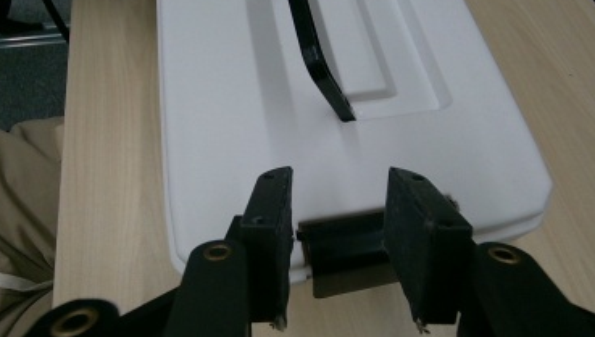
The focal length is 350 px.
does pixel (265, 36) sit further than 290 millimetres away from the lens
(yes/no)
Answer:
no
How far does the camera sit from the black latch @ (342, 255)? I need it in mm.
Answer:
around 143 millimetres
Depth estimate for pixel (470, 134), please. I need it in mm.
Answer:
around 165 millimetres
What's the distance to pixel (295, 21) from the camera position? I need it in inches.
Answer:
around 5.6 inches
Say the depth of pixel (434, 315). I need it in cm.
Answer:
around 7.7 centimetres
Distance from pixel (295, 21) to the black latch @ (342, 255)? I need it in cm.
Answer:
around 9.7 centimetres
